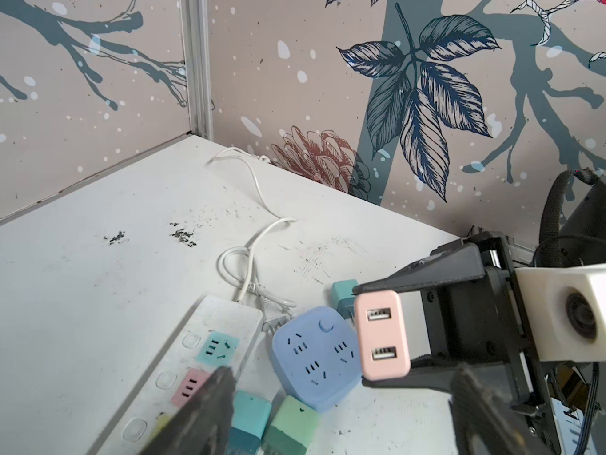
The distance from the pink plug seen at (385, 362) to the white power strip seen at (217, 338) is 26 cm.
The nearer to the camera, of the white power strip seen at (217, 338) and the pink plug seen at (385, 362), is the pink plug.
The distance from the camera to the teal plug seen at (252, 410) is 30 cm.
